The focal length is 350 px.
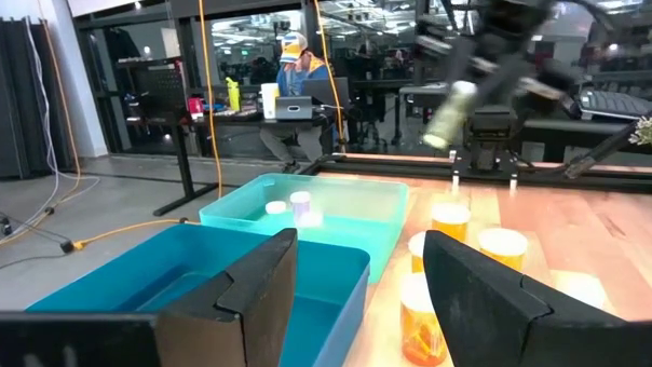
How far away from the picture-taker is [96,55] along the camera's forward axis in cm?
429.6

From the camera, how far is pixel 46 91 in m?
3.988

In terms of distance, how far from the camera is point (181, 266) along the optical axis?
0.447 metres

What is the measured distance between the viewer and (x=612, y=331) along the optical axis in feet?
0.137

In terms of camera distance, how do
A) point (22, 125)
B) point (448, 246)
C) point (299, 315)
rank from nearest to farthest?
point (448, 246), point (299, 315), point (22, 125)

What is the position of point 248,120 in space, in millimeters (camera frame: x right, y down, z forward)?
(-501, -411, 2286)

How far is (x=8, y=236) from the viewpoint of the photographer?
2608 millimetres

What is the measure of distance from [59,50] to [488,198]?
5115mm

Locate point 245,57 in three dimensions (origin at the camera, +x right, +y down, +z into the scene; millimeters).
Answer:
(-858, -1344, 3752)

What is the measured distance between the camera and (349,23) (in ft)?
10.938

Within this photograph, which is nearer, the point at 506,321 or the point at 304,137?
the point at 506,321

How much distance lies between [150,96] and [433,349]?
8.841 feet

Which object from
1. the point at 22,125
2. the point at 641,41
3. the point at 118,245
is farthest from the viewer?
the point at 22,125

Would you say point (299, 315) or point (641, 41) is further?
point (641, 41)

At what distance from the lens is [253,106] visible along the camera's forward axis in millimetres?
2480

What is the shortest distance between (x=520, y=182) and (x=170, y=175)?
382.3 centimetres

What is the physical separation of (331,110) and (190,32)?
218.5 cm

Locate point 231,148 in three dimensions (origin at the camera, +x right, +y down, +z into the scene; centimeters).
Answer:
(-105.2, -39.1, 391.9)

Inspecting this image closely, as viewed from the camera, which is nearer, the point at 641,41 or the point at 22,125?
the point at 641,41

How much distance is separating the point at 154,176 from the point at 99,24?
1.985 meters

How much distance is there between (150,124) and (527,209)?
8.558 ft

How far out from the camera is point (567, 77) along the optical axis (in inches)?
14.39

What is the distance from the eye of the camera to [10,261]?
2254 mm
